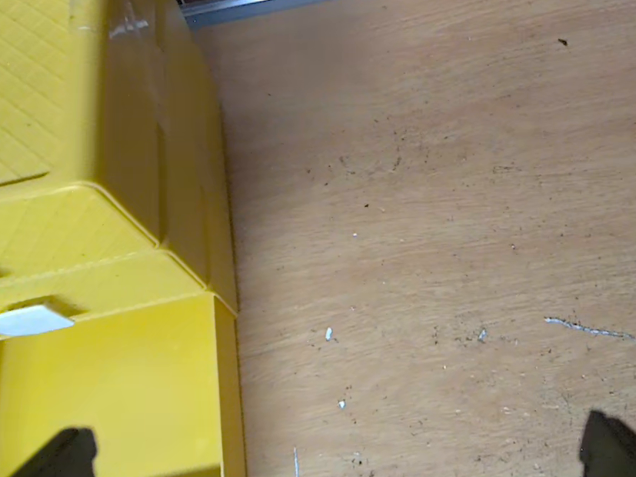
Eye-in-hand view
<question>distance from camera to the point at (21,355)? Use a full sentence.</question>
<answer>Along the camera's viewing axis, the point at (21,355) is 41 cm out.</answer>
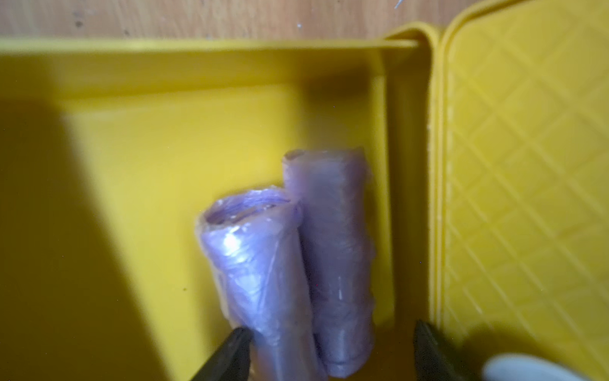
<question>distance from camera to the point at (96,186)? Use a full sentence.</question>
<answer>Along the camera's viewing axis, the point at (96,186) is 10 cm out.</answer>
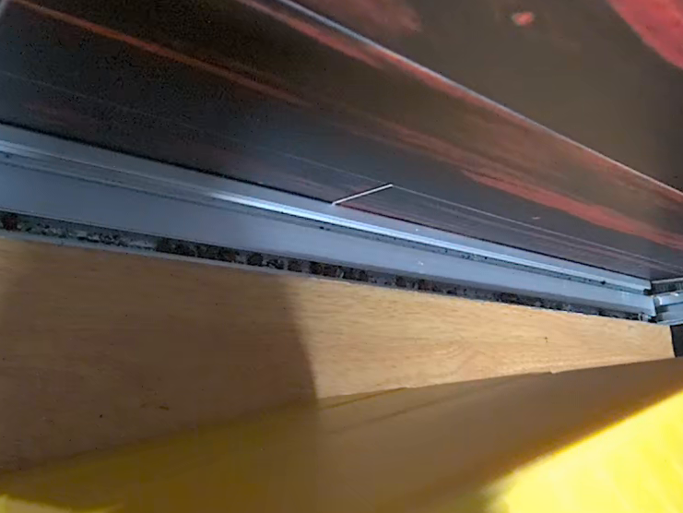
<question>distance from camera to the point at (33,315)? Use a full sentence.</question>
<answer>Along the camera's viewing axis, the point at (33,315) is 26 cm out.</answer>
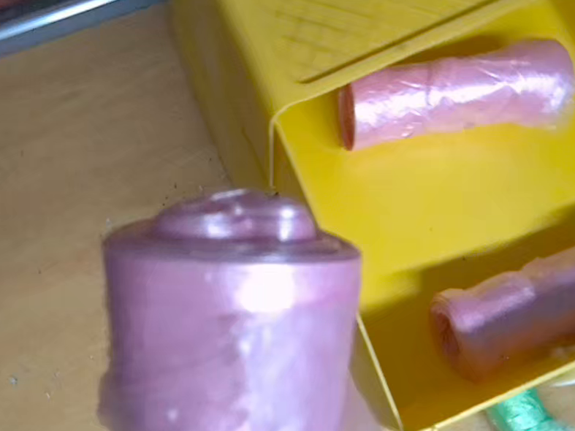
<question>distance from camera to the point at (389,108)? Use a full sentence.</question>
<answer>Along the camera's viewing axis, the point at (389,108) is 25 cm out.</answer>
